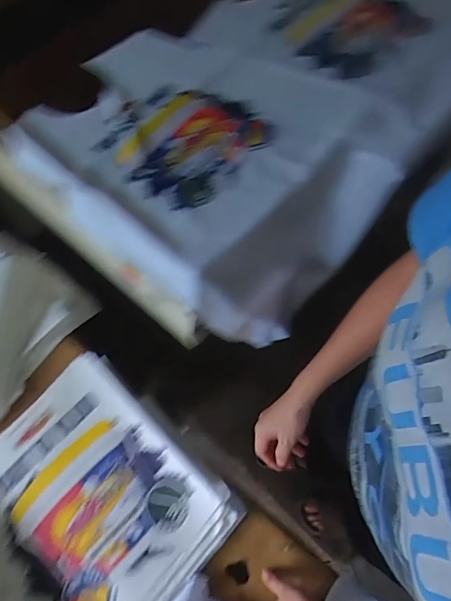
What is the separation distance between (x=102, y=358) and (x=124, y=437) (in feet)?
0.517

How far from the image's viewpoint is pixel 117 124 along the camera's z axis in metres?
0.838

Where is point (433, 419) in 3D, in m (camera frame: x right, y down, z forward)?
(0.138, 0.079, 0.274)

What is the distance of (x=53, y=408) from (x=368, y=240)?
637mm

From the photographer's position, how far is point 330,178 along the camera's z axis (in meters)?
0.709

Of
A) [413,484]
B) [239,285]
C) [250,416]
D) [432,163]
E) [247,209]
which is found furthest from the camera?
[250,416]

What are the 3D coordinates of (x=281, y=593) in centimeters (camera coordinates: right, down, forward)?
(7.6, 39.5, 55.0)

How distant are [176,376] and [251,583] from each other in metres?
0.544

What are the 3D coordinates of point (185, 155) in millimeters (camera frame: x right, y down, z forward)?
(-75, -267, 774)

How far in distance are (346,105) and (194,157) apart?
11.65 inches

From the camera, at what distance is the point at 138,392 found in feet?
3.521

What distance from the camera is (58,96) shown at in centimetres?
129.9

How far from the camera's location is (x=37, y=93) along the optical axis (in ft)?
4.305

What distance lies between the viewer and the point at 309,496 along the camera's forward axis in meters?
1.201

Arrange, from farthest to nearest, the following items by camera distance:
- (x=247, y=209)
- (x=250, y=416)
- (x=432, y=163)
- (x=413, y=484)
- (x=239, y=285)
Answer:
(x=250, y=416)
(x=432, y=163)
(x=247, y=209)
(x=239, y=285)
(x=413, y=484)

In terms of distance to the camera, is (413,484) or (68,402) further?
(68,402)

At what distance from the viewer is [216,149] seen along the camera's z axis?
76.9 cm

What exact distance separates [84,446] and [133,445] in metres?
0.093

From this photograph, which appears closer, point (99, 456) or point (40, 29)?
point (99, 456)

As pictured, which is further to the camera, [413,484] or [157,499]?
[157,499]

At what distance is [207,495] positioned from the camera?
0.635 metres

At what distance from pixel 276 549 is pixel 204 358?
49.5 centimetres

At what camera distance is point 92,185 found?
0.741 metres
